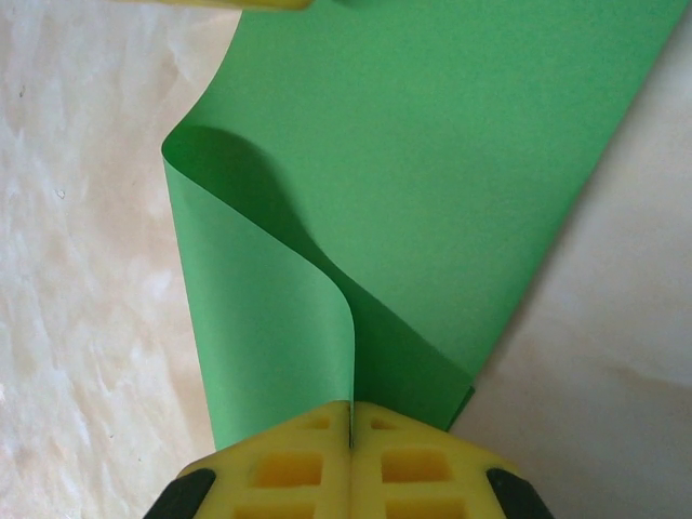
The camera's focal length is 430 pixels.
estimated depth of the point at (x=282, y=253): 0.102 m
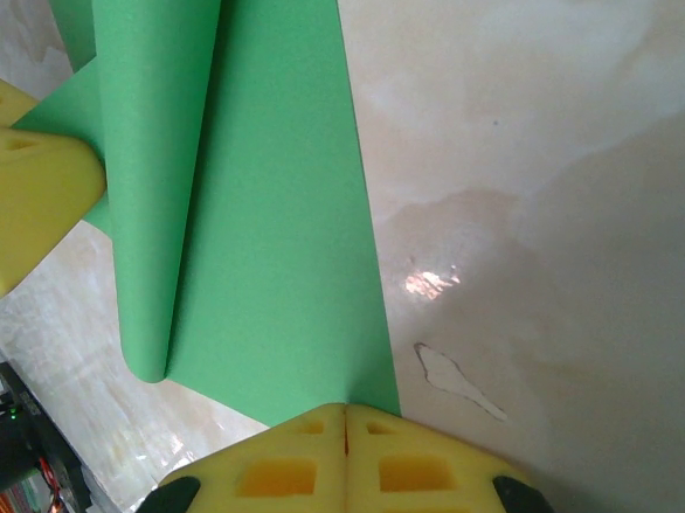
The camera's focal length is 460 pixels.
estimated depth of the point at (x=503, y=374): 0.065 m
